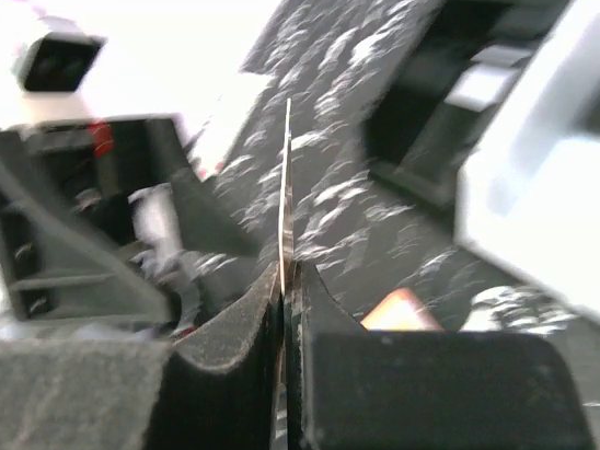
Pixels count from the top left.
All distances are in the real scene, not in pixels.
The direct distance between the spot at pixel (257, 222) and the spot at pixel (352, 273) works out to 17.0cm.
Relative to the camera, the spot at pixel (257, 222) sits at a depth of 54.3cm.
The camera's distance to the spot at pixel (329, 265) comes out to 44.1cm.
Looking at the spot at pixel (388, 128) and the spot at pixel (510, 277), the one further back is the spot at pixel (388, 128).
